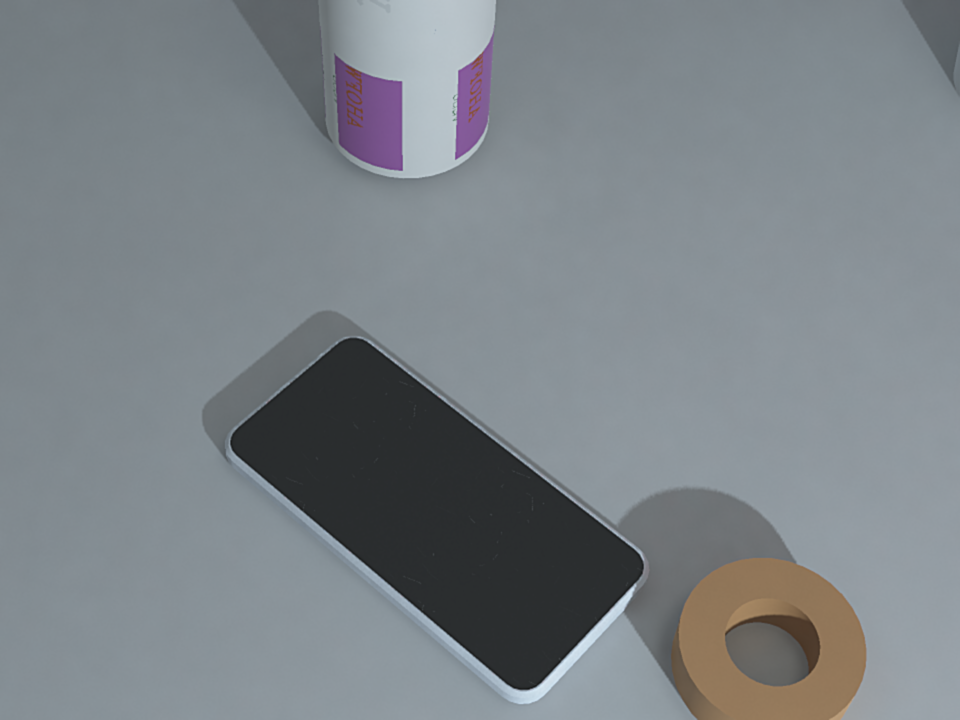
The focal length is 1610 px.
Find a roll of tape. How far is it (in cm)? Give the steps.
Position in the image: (784, 608)
Opposite edges: (674, 639), (864, 639)
Apparent size = 864 − 674 = 190 px
True size ≈ 6.4 cm
Depth = focal length × true size ÷ apparent size = 1610 × 6.4 ÷ 190 = 54.2 cm
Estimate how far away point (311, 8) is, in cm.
72.7
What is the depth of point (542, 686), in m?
0.537
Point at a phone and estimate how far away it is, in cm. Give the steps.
Position in the image: (439, 517)
Opposite edges: (287, 382), (593, 642)
Apparent size = √((593 − 287)² + (642 − 382)²) = 402 px
True size ≈ 15.1 cm
Depth = focal length × true size ÷ apparent size = 1610 × 15.1 ÷ 402 = 60.5 cm
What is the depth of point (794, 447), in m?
0.604
